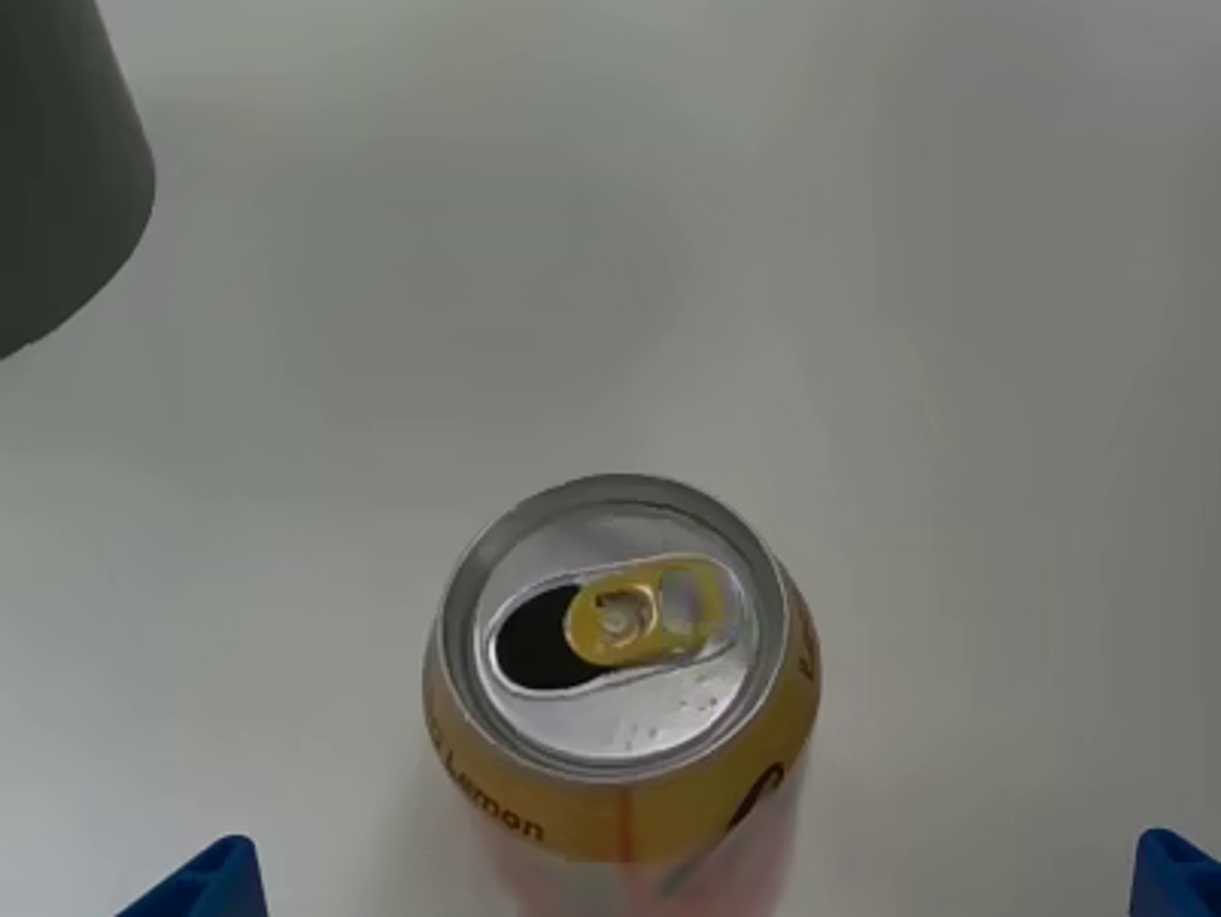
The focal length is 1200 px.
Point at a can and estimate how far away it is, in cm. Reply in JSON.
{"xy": [633, 715], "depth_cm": 17.9}
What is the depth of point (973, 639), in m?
0.323
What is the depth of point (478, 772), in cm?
18.1
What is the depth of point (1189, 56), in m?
0.459
